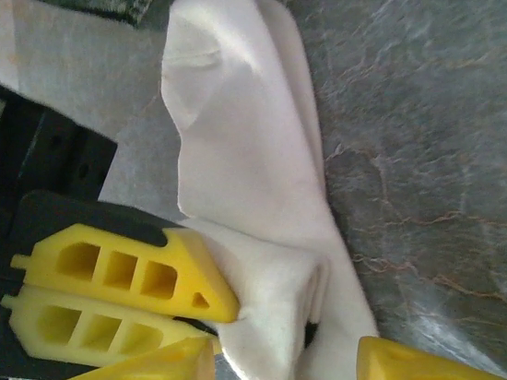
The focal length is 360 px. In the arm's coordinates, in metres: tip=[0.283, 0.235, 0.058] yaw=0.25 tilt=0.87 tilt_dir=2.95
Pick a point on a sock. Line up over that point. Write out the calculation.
Sock: at (253, 166)
Spot straight below the gripper: (366, 317)
Gap right in the image ≈ -0.047 m
Gap up in the image ≈ 0.049 m
Image right, in the arm's axes = (cos(yaw), sin(yaw)) = (cos(0.25), sin(0.25)) = (0.969, 0.247)
Image up, in the arm's axes = (-sin(yaw), cos(yaw)) = (-0.247, 0.969)
Move = gap right * image right + gap up * image up = -0.047 * (0.969, 0.247) + 0.049 * (-0.247, 0.969) = (-0.058, 0.036) m
New position = tip + move = (0.283, 0.235) + (-0.058, 0.036) = (0.225, 0.271) m
Distance to move = sqrt((-0.058)^2 + 0.036^2) = 0.068 m
Lined up before moving (within 0.02 m)? 0.068 >= 0.02, so no
